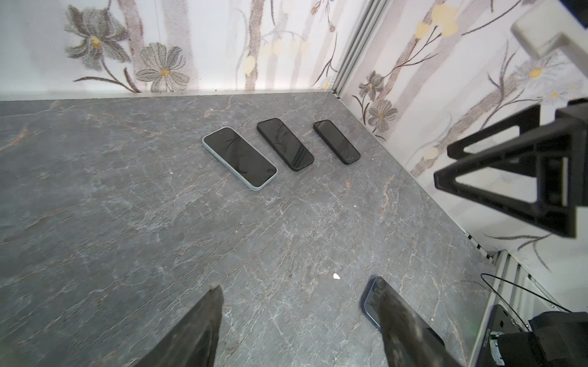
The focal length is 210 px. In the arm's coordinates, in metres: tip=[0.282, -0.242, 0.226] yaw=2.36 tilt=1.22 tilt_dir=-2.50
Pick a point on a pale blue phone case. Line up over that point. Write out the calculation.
Pale blue phone case: at (256, 189)
Going straight down, the gripper lands at: (232, 347)
Gap right in the image ≈ -0.003 m
Gap up in the image ≈ 0.222 m
Image right, in the arm's axes = (cos(yaw), sin(yaw)) = (cos(2.36), sin(2.36)) = (-0.710, 0.704)
Image up, in the arm's axes = (-sin(yaw), cos(yaw)) = (-0.704, -0.710)
Move = gap right × image right + gap up × image up = -0.003 × (-0.710, 0.704) + 0.222 × (-0.704, -0.710) = (-0.154, -0.160) m
Target = tip + move = (0.282, -0.242) + (-0.154, -0.160) = (0.128, -0.402) m
Distance to move = √((-0.154)² + (-0.160)²) = 0.222 m
Lined up before the move (within 0.02 m)? 0.222 ≥ 0.02, so no
